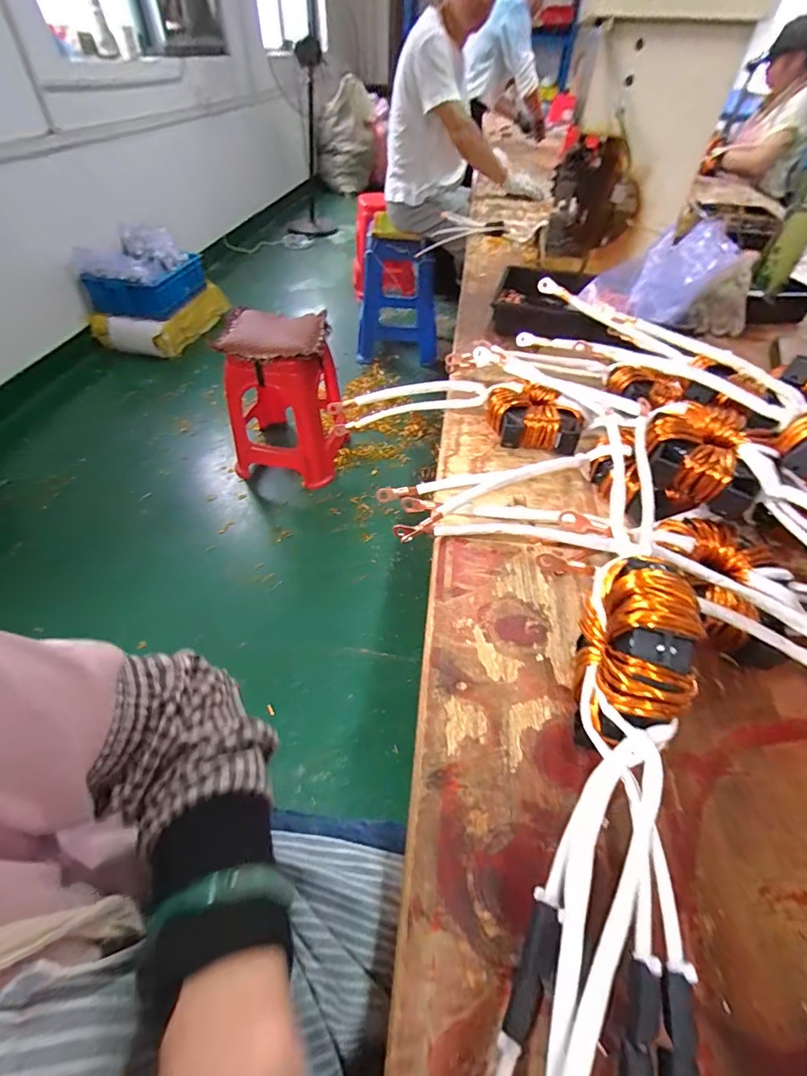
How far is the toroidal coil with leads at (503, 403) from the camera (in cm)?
66.0
